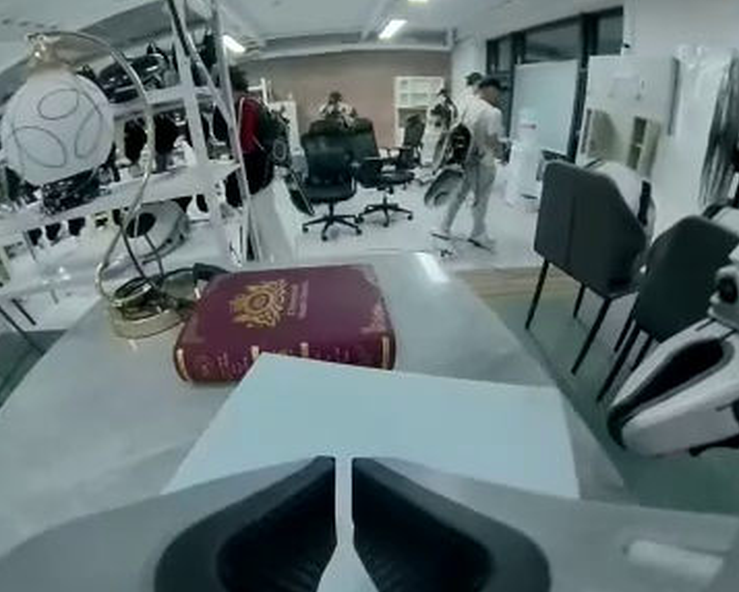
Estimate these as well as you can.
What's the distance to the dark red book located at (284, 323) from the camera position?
The dark red book located at (284, 323) sits about 31.2 cm away.
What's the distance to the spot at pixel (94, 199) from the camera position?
The spot at pixel (94, 199) sits about 121.8 cm away.
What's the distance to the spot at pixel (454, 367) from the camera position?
The spot at pixel (454, 367) sits about 32.4 cm away.
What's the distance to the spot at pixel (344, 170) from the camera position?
The spot at pixel (344, 170) sits about 334.1 cm away.
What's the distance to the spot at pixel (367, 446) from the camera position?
The spot at pixel (367, 446) sits about 18.2 cm away.
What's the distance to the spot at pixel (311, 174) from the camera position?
The spot at pixel (311, 174) sits about 330.2 cm away.
